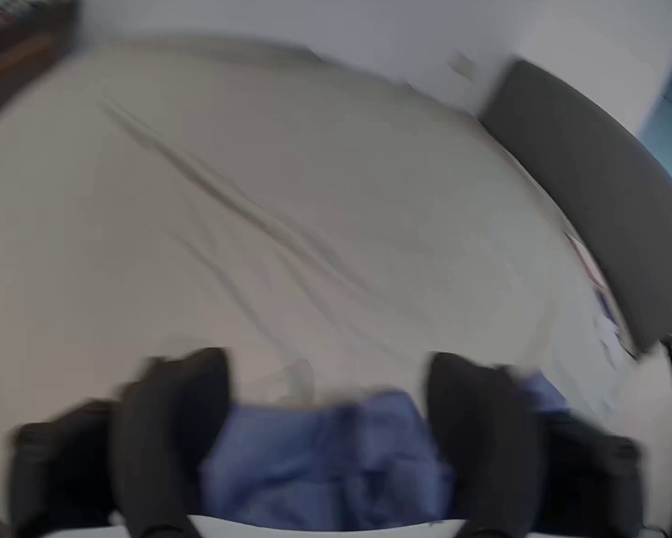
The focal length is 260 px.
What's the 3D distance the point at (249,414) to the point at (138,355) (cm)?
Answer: ~10.7cm
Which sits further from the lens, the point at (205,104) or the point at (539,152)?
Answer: the point at (539,152)
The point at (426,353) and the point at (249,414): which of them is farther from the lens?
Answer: the point at (426,353)
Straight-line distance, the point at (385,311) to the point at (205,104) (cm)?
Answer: ~48.9cm
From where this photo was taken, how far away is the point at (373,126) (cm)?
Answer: ~57.8cm
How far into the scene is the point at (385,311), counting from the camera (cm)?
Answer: ~29.0cm
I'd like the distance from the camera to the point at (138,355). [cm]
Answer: ~17.6cm
